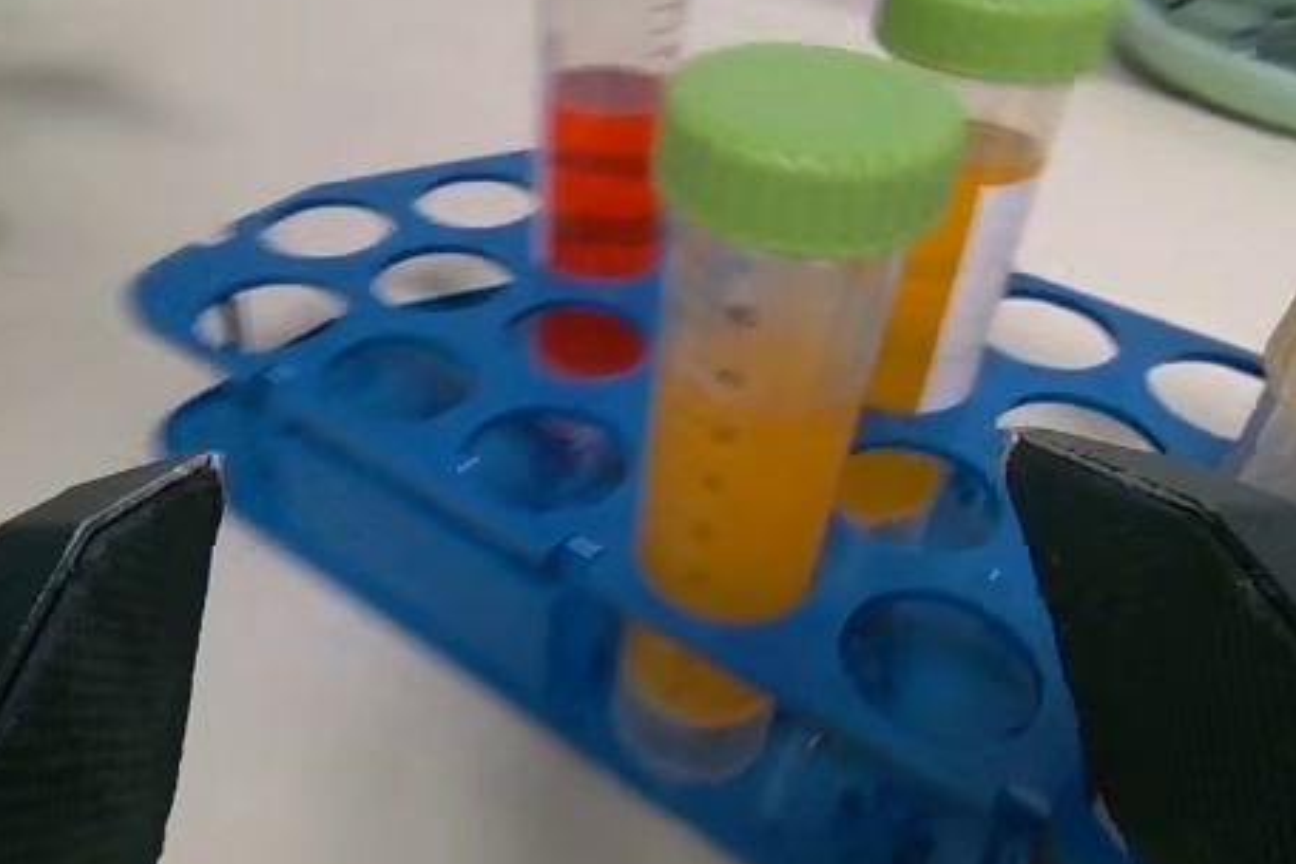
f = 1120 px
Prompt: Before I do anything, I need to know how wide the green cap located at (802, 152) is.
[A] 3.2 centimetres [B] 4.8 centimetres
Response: A

